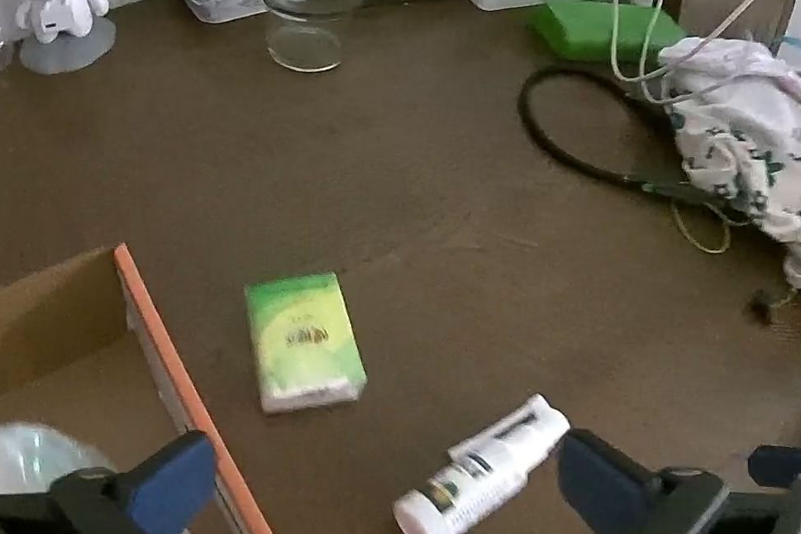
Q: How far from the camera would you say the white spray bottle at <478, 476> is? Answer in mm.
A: 271mm
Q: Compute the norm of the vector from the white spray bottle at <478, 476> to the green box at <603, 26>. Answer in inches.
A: 16.8in
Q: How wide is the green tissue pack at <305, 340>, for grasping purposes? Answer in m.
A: 0.051m
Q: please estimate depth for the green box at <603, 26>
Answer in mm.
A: 505mm
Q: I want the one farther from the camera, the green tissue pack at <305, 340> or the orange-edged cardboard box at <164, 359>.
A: the green tissue pack
